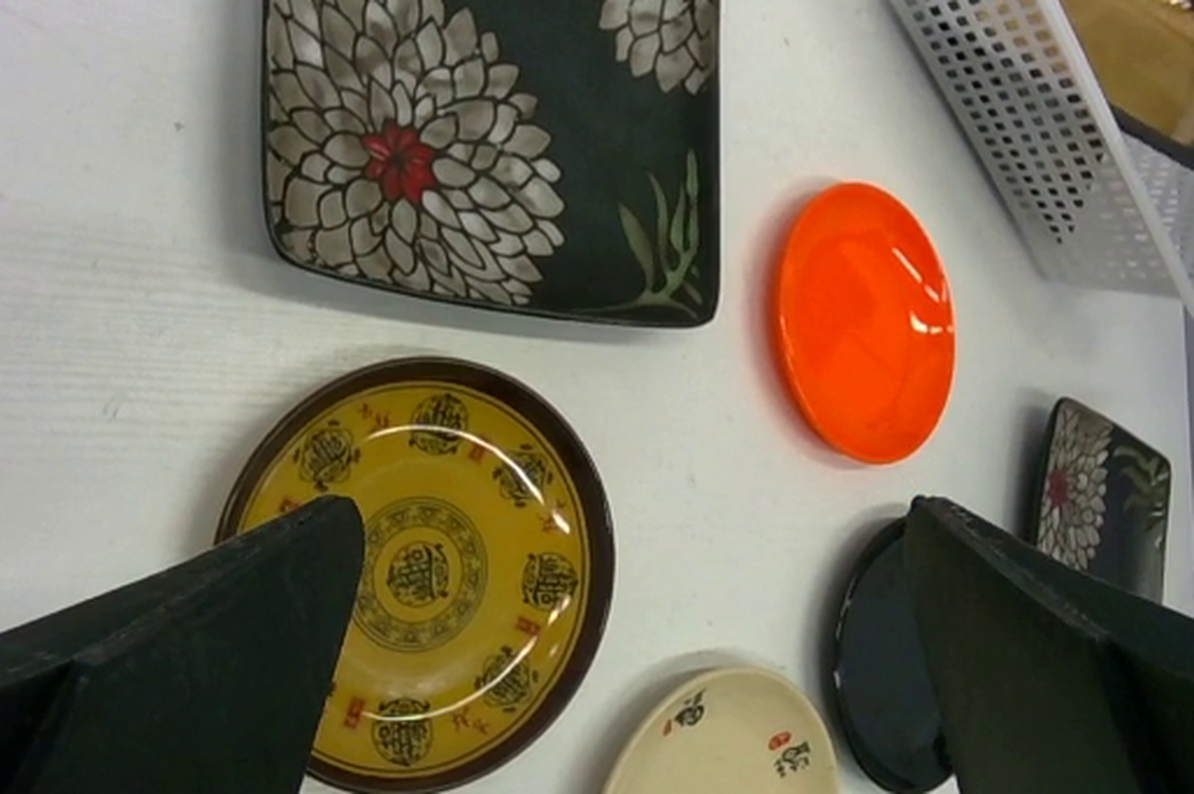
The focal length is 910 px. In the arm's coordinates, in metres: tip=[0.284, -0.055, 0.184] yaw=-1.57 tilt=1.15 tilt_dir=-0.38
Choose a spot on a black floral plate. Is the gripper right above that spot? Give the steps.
Black floral plate: at (491, 31)
Going straight down, the gripper lands at: (274, 524)
Error right in the image ~ 0.065 m
Error up in the image ~ 0.188 m
Image right, in the arm's axes = (cos(yaw), sin(yaw)) = (cos(-1.57), sin(-1.57)) = (0.001, -1.000)
Image up, in the arm's axes = (-sin(yaw), cos(yaw)) = (1.000, 0.001)
Move = error right * image right + error up * image up = 0.065 * (0.001, -1.000) + 0.188 * (1.000, 0.001) = (0.188, -0.065) m
New position = tip + move = (0.284, -0.055) + (0.188, -0.065) = (0.472, -0.120) m
Length of the move = sqrt(0.188**2 + (-0.065)**2) = 0.199 m
Lined up (within 0.02 m)? 0.199 >= 0.02, so no
